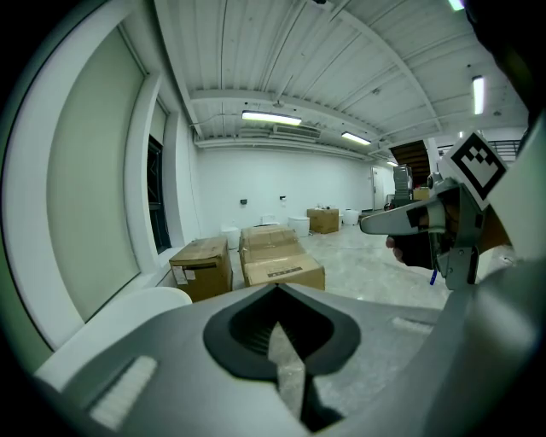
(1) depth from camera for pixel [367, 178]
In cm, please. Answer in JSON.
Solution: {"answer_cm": 480}
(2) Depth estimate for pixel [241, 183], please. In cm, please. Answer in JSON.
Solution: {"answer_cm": 327}
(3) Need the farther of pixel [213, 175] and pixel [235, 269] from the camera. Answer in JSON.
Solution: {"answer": "pixel [213, 175]"}
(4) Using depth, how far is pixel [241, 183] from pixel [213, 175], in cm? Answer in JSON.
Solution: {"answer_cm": 75}
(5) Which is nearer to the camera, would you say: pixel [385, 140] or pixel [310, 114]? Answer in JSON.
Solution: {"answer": "pixel [310, 114]"}
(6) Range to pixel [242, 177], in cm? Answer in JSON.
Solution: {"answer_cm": 325}
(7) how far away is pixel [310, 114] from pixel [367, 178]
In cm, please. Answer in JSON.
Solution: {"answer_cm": 409}
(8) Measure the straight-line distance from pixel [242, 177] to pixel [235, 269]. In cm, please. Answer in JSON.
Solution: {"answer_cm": 238}
